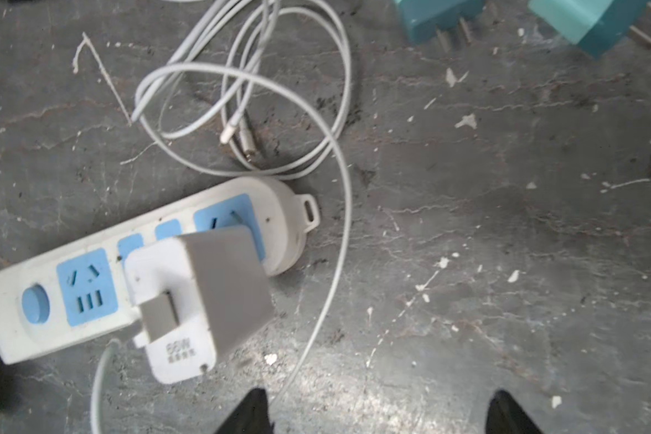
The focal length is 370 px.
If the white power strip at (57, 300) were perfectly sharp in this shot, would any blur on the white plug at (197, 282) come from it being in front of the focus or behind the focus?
In front of the focus.

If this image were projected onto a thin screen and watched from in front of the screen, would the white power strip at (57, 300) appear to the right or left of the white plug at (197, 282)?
Left.

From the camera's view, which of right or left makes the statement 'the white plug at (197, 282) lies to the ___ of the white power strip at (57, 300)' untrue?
Left.

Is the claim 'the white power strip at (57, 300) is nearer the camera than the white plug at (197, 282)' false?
Yes.

